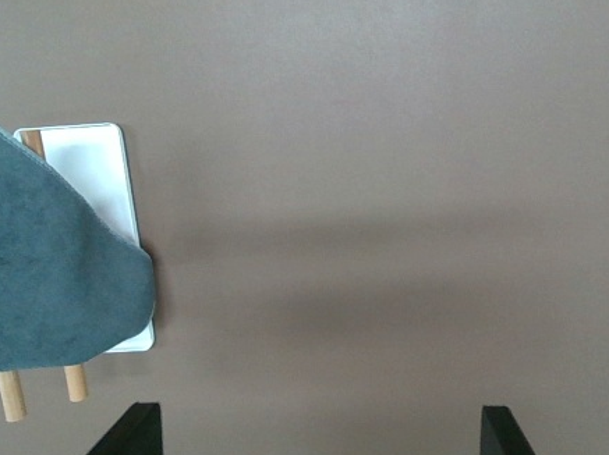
The grey cloth at (57, 288) is located 34.5 centimetres from the end effector's fingertips.
